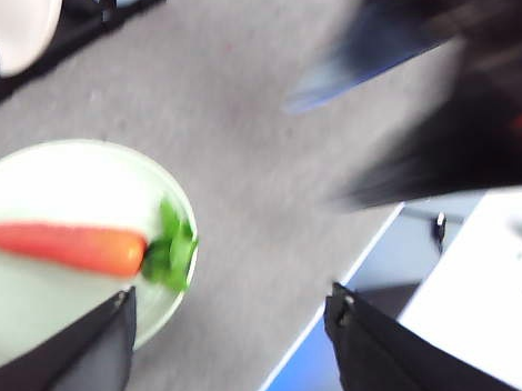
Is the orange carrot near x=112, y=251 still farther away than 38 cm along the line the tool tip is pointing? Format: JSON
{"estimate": false}

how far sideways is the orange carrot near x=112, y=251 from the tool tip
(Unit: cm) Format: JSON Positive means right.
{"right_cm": -9.2}

